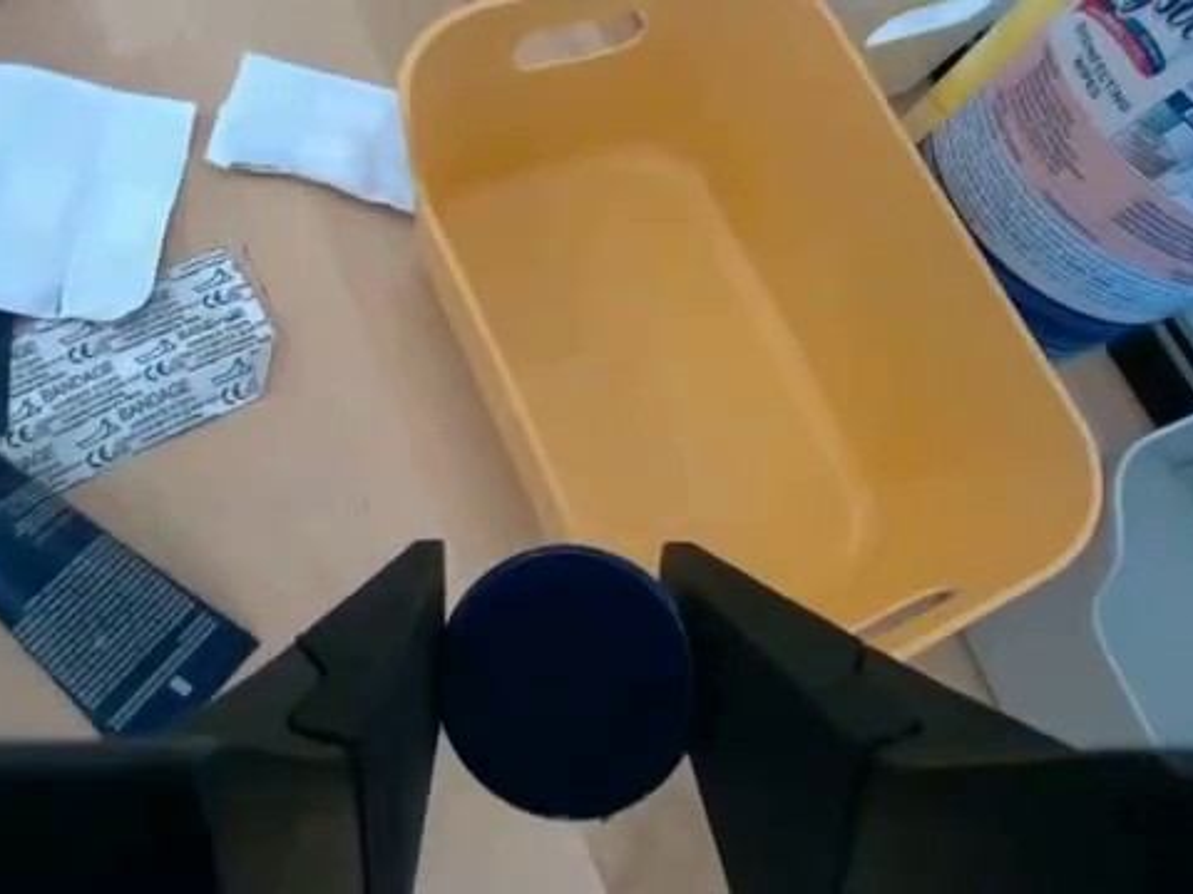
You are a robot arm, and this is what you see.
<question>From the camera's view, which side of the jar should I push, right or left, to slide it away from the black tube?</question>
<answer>left</answer>
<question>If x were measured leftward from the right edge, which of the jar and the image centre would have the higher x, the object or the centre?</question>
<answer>the centre</answer>
